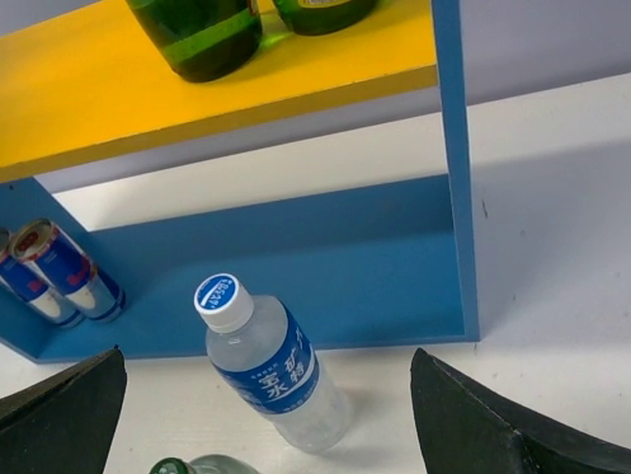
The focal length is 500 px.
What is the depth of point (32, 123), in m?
0.338
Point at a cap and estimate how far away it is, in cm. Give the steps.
Pixel: (224, 301)
Edge pixels: (206, 281), (241, 326)
Apparent size = √((241 - 206)² + (326 - 281)²) = 57 px
Physical size ≈ 3.4 cm
Depth = focal length · physical size / apparent size = 500 · 3.4 / 57 = 29.8 cm
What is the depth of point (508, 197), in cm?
50.9
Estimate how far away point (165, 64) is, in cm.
31.7
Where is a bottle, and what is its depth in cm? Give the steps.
Pixel: (257, 346)
Edge pixels: (236, 389), (304, 333)
Apparent size = √((304 - 236)² + (389 - 333)²) = 88 px
Physical size ≈ 5.8 cm
Depth = focal length · physical size / apparent size = 500 · 5.8 / 88 = 33.0 cm
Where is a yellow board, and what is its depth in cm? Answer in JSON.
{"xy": [74, 89], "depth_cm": 34.3}
